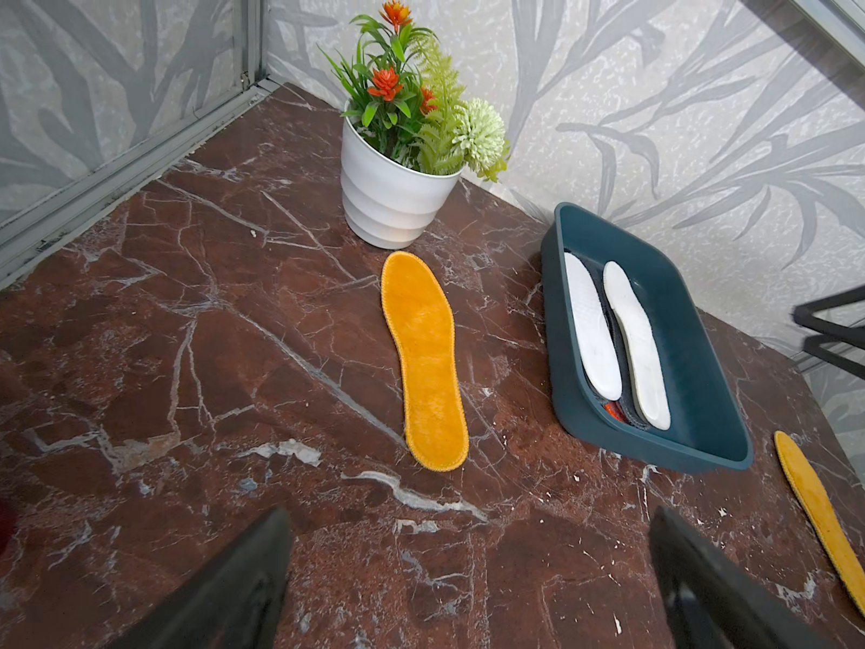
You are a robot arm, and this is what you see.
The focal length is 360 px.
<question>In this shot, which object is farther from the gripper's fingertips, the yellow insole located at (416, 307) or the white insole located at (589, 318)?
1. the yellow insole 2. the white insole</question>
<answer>2</answer>
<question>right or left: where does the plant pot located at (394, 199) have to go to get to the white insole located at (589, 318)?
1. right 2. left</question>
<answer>1</answer>
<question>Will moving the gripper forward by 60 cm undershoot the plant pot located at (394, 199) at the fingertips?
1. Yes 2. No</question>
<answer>2</answer>
